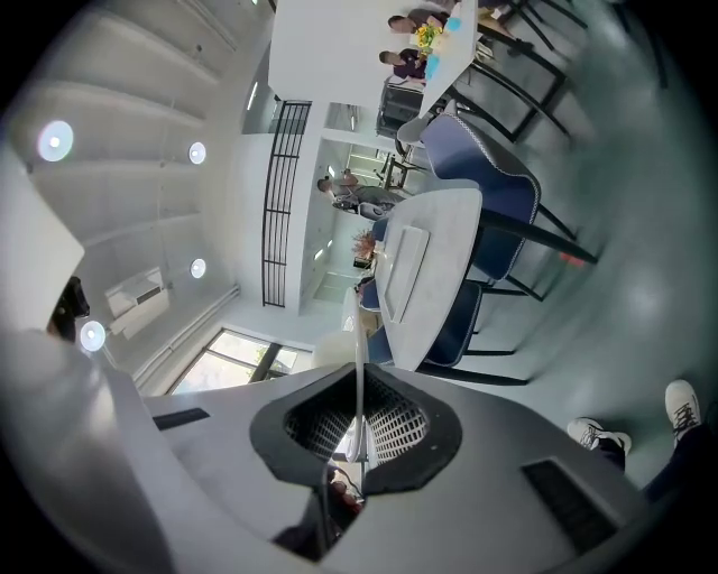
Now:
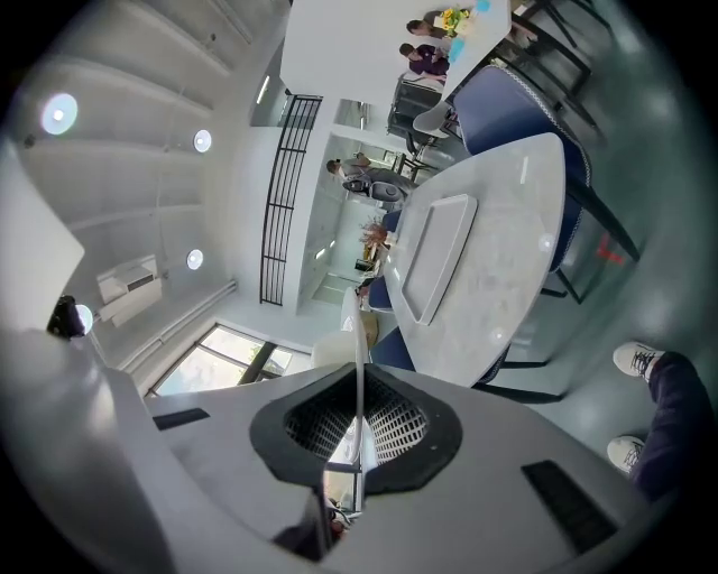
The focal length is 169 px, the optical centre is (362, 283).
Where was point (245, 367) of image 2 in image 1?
[253, 368]
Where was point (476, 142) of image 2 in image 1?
[441, 170]
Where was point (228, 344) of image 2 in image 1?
[235, 347]
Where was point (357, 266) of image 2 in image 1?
[355, 263]
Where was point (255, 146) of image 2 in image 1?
[248, 153]
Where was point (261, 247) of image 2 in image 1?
[261, 252]
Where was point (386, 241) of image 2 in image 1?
[374, 250]
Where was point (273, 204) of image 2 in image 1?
[270, 210]
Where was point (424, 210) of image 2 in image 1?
[399, 230]
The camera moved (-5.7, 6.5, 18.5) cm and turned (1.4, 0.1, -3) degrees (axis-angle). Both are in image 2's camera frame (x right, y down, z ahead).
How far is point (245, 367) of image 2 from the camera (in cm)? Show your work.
Match in image 1: (253, 368)
Lens distortion: too large to triangulate
Estimated depth ≈ 341.8 cm
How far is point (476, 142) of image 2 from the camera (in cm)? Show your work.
Match in image 1: (441, 170)
Lens distortion: too large to triangulate
Estimated depth ≈ 45.3 cm
